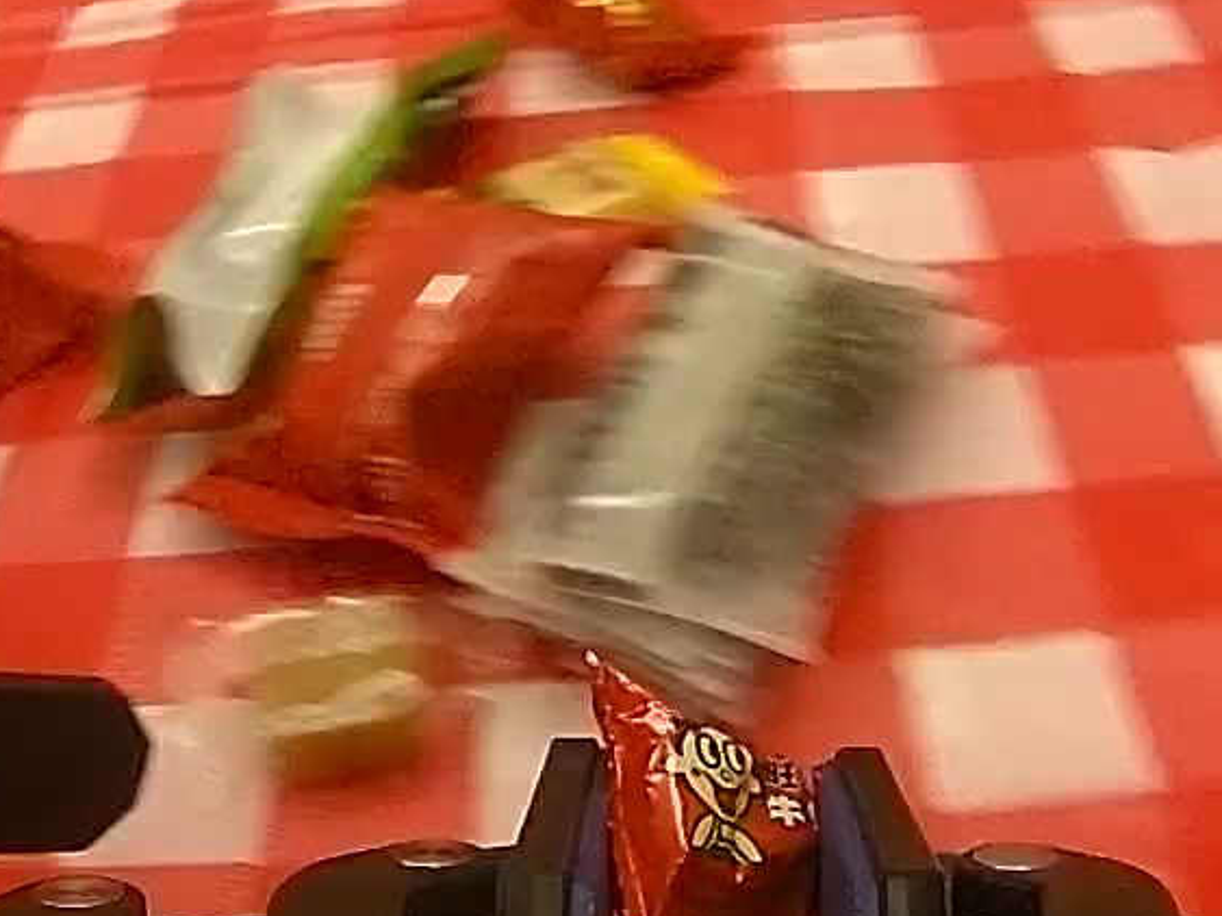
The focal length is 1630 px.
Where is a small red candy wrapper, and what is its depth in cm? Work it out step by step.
Location: (448, 311)
Opposite edges: (308, 539), (516, 209)
Apparent size = √((516 − 308)² + (539 − 209)²) = 390 px
Actual size ≈ 5.8 cm
Depth = focal length × actual size / apparent size = 1630 × 5.8 / 390 = 24.2 cm
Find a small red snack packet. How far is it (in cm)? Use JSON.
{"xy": [615, 27], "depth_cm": 31.3}
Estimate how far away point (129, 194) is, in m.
0.306
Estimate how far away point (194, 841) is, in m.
0.192
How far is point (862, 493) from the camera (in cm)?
23.4
